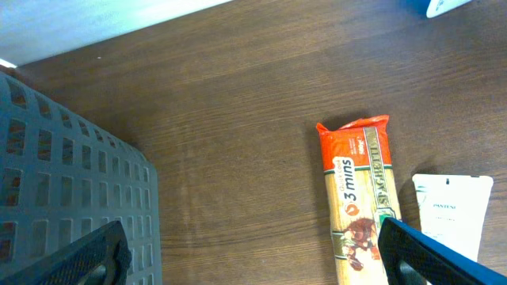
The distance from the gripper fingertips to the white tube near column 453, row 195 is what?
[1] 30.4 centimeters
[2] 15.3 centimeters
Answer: 1
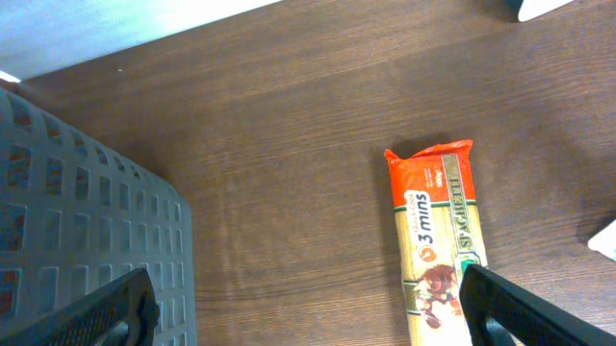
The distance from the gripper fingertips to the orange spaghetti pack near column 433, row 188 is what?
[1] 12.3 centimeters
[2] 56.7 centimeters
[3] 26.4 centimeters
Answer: 3
